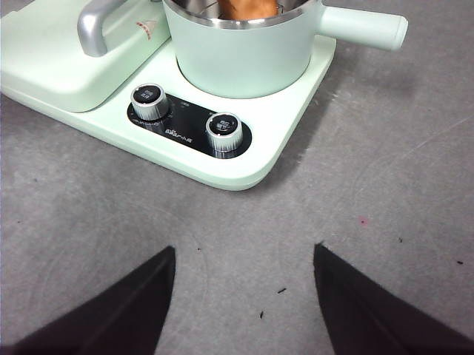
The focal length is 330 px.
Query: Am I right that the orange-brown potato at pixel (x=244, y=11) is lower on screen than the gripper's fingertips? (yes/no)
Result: no
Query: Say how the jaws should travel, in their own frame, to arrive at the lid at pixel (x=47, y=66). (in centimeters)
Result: 19.6 centimeters left, then 5.3 centimeters up, then 24.8 centimeters forward
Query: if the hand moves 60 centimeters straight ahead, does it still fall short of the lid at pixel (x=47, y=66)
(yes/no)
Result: no
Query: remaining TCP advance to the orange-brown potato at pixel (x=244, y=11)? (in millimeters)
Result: about 267 millimeters
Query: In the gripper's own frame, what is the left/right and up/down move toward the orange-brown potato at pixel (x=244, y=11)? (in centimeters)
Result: 0.1 centimeters right, then 10.5 centimeters up
